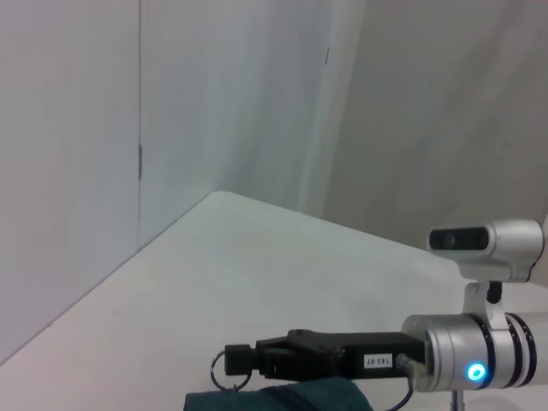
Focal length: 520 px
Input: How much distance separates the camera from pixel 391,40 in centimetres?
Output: 128.5
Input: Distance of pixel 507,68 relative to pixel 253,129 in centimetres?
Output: 74.5
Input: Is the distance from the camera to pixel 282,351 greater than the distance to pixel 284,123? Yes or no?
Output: no
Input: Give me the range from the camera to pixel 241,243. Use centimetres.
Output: 70.1
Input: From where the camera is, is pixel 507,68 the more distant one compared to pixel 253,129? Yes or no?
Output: yes
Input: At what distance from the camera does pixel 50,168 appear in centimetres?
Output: 45.4
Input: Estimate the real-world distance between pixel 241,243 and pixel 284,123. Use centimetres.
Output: 38.3
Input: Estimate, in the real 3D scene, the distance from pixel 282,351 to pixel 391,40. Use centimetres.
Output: 105.6
